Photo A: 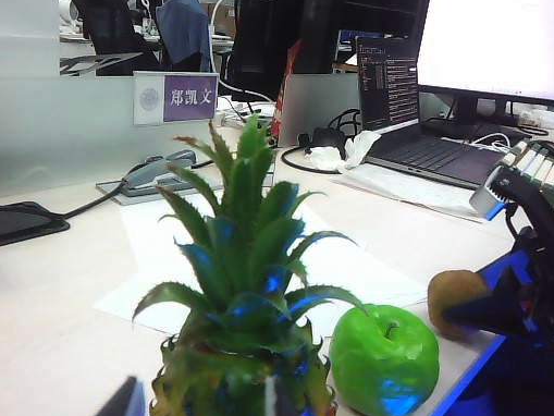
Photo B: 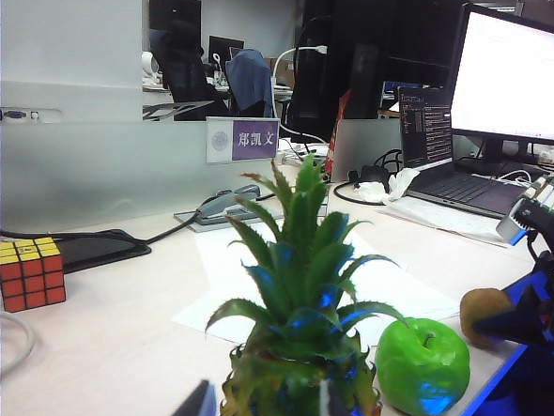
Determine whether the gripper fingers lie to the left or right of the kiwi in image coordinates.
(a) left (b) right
(a)
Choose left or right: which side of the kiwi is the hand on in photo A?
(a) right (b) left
(b)
